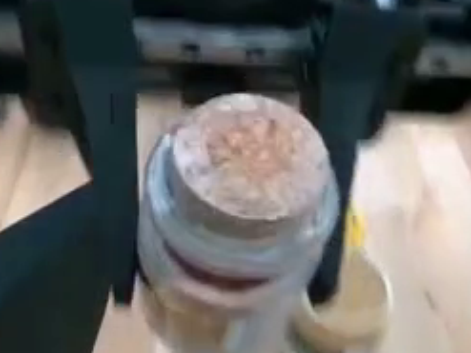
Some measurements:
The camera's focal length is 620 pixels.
gripper opening for the cork stopper at pixel column 248, row 151: 3.0cm
distance camera to the cork stopper at pixel column 248, row 151: 11.9cm
